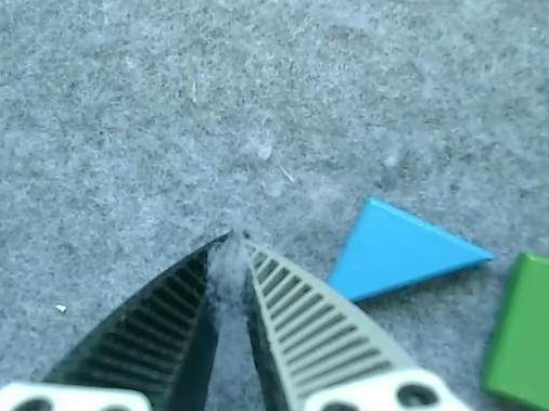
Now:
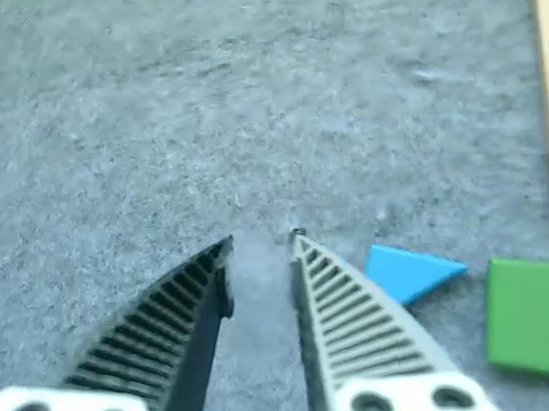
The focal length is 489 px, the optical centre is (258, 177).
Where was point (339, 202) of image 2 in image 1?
[335, 127]
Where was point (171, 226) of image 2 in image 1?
[92, 108]
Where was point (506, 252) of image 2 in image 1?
[542, 246]
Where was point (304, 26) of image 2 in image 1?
out of view
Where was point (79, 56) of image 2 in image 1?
out of view
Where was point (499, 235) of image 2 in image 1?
[540, 221]
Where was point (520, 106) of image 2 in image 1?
out of view
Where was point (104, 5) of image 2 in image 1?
out of view
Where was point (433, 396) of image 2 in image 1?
on the gripper
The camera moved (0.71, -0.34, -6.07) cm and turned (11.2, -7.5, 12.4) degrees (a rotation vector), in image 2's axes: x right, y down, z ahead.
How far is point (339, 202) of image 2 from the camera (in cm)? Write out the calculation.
Match in image 1: (335, 127)
Lens distortion: small
With the camera's turn undone = (335, 127) rotated by (-11.2, 7.5, -12.4) degrees = (399, 199)
Shift in x = 399 - 339 = 60 px
Pixels from centre = 399 - 258 = 141 px
Depth = (focal length × move right - pixels from centre × move ahead) / shift = (489 × 0.71 - 141 × (-6.07)) / 60 = (347.19 - (-855.87)) / 60 = 1203.06 / 60 = 20.1 cm
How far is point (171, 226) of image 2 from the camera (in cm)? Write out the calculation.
Match in image 1: (92, 108)
Lens distortion: small
With the camera's turn undone = (92, 108) rotated by (-11.2, 7.5, -12.4) degrees = (160, 233)
Shift in x = 160 - 171 = -11 px
Pixels from centre = 160 - 258 = -98 px
Depth = (focal length × move right - pixels from centre × move ahead) / shift = (489 × 0.71 - (-98) × (-6.07)) / (-11) = (347.19 - 594.86) / (-11) = -247.67 / (-11) = 22.5 cm
